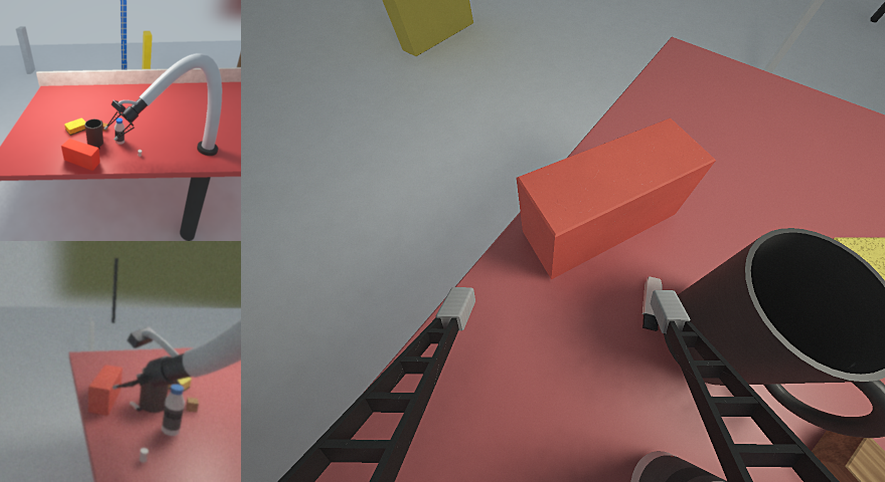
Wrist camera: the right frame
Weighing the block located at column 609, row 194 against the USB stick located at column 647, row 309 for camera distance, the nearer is the block.
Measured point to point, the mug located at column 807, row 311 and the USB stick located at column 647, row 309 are 4.2 inches apart.
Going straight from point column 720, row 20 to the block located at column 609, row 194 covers 102.7 inches.
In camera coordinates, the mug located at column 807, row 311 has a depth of 7.4 inches.
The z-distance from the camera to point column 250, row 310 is 33.6 inches.
